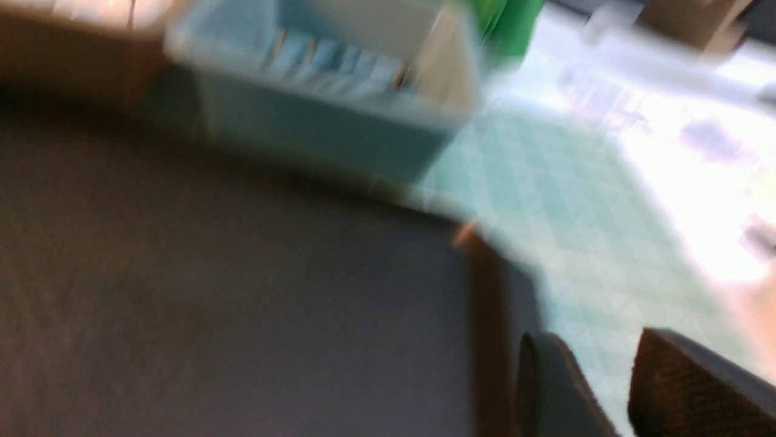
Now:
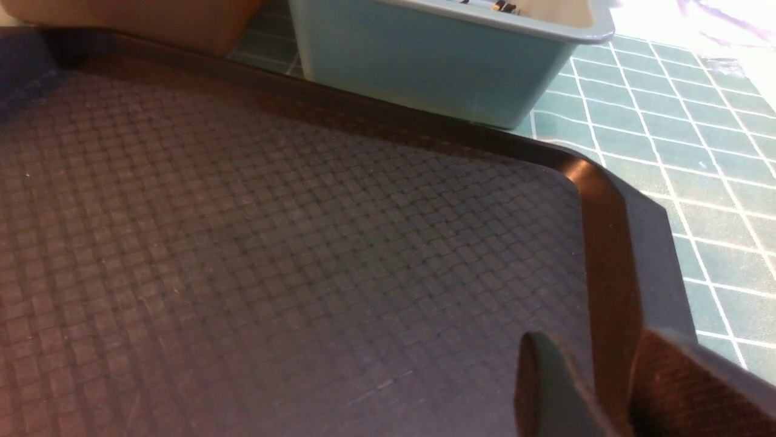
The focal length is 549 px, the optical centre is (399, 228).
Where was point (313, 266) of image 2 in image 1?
[212, 323]
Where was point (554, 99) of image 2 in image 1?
[446, 166]
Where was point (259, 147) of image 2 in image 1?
[160, 203]
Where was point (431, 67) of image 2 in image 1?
[333, 134]
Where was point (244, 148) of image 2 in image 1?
[144, 204]
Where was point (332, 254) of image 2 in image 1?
[231, 311]
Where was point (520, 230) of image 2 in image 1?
[412, 287]
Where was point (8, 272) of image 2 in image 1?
out of view
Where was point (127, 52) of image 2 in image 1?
[24, 102]
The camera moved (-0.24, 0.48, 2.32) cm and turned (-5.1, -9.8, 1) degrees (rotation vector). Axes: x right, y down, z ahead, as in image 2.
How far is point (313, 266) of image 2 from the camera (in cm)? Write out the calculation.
Match in image 1: (212, 323)
Lens distortion: small
With the camera's turn undone = (212, 323) rotated by (5.1, 9.8, -1) degrees = (315, 273)
Shift in y = 273 − 266 = 7 px, too small to triangulate
Depth by eye ≈ 27.9 cm
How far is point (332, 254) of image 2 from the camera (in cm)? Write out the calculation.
Match in image 1: (231, 311)
Lens distortion: small
With the camera's turn undone = (231, 311) rotated by (5.1, 9.8, -1) degrees = (332, 261)
Shift in y = 261 − 254 = 7 px, too small to triangulate
Depth by eye ≈ 28.7 cm
